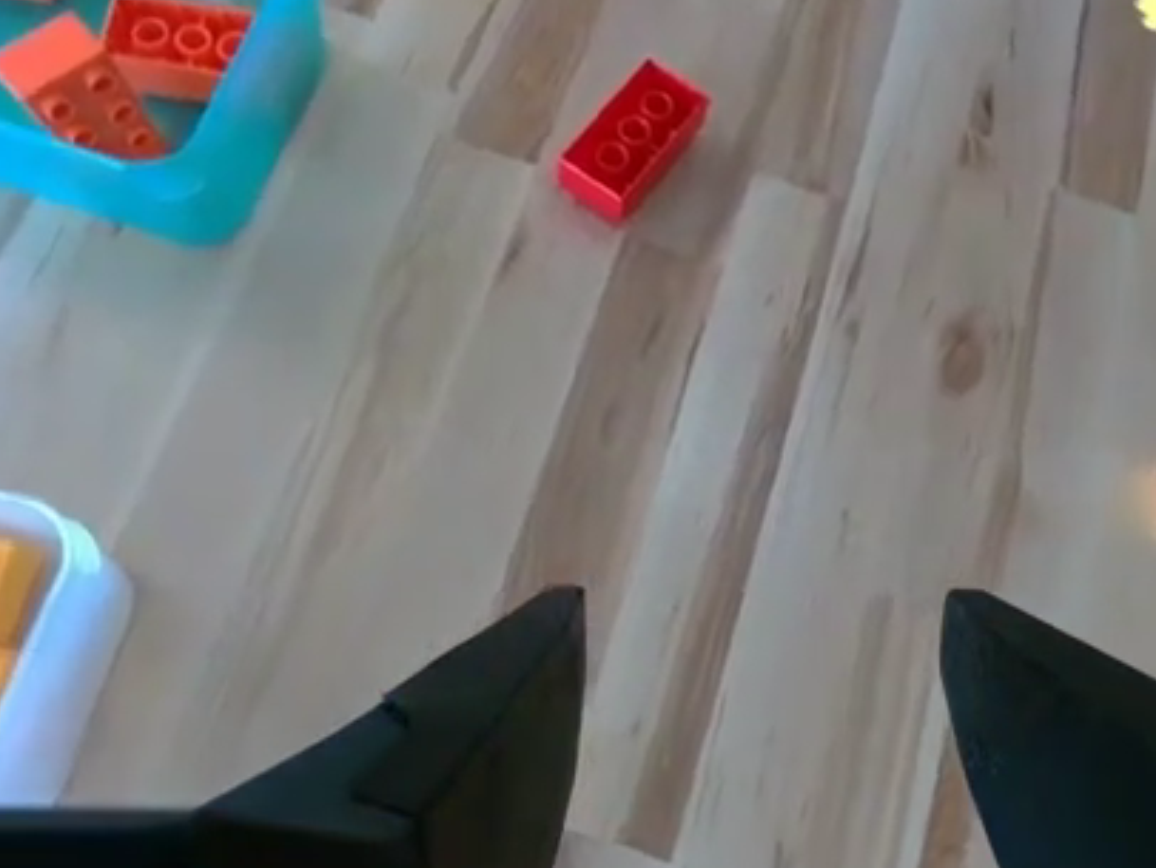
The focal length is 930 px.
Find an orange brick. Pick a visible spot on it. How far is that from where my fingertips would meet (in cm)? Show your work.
Where the fingertips would meet: pixel (780, 637), depth ≈ 11.0 cm
Orange brick: pixel (52, 66), depth ≈ 30.5 cm
Forward = object depth - fingertip depth = 30.5 - 11.0 = 19.5 cm
Right of the fingertips ≈ -22.5 cm
Down from the fingertips ≈ -15.6 cm
Straight-line distance = √(forward² + right² + down²) = √(19.5² + (-22.5)² + (-15.6)²) = 33.6 cm
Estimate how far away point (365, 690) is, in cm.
32.6
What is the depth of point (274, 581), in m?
0.331
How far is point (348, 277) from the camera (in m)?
0.367
